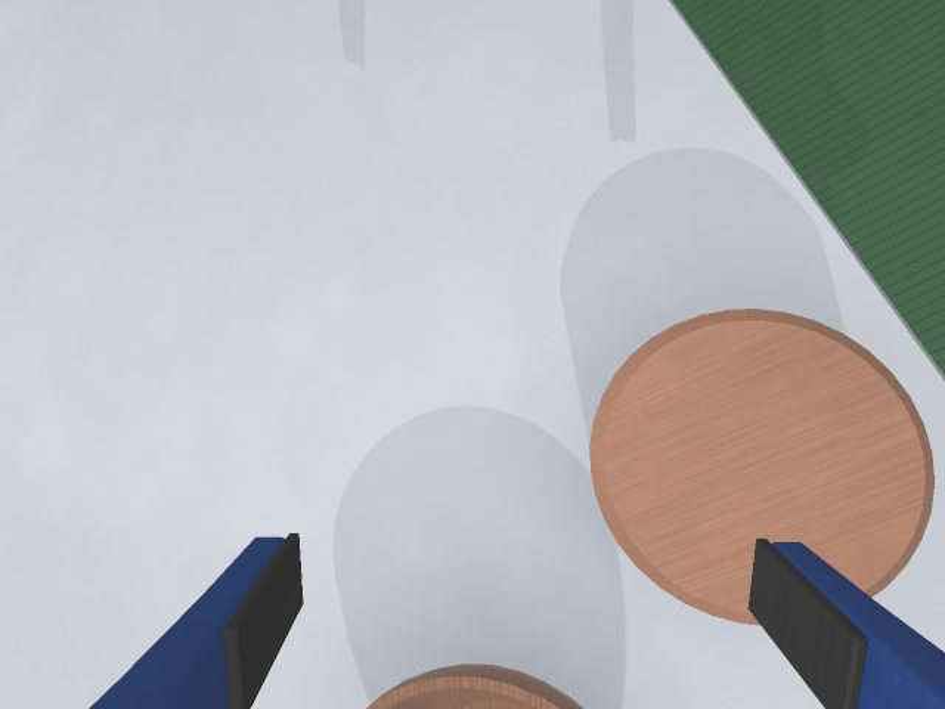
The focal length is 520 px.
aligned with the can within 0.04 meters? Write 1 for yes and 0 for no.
0

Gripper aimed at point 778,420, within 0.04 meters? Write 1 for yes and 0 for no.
0

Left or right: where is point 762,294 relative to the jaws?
right

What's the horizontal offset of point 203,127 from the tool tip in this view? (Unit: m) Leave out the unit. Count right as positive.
-0.137

